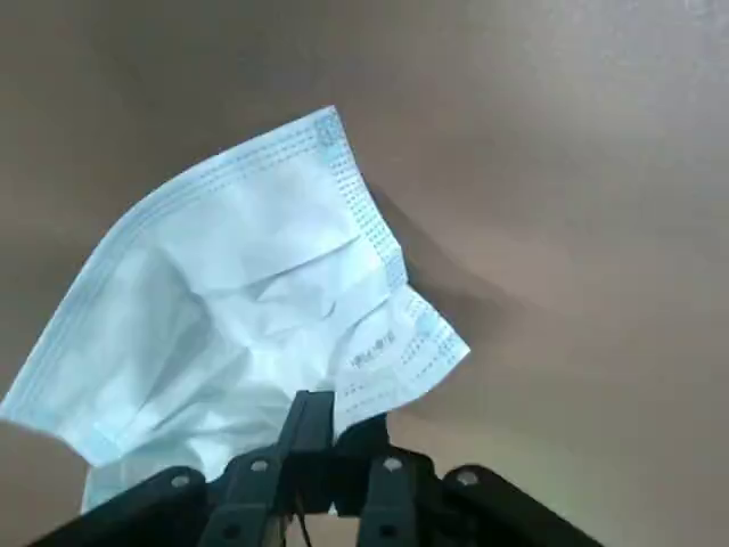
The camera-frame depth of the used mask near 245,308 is 16.2 cm.
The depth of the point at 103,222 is 17.2 cm.
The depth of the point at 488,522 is 9.1 cm.
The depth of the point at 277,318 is 16.3 cm.
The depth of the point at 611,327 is 16.2 cm.
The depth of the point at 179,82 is 13.8 cm.
